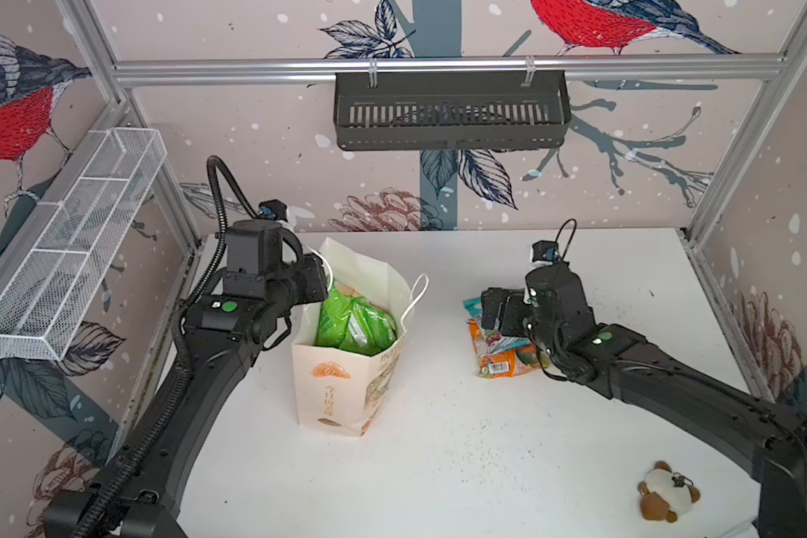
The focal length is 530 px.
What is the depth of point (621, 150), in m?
1.110
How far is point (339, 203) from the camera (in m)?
1.211
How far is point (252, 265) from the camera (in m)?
0.599
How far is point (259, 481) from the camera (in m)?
0.874
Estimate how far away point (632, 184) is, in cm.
117.0
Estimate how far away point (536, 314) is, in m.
0.680
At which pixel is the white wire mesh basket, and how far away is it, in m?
(126, 161), 0.933 m
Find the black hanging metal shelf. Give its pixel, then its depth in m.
(424, 114), 1.067 m
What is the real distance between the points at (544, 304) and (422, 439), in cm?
38.0
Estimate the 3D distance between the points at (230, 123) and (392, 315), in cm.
51.8
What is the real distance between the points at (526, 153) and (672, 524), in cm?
73.0
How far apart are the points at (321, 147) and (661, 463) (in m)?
0.865
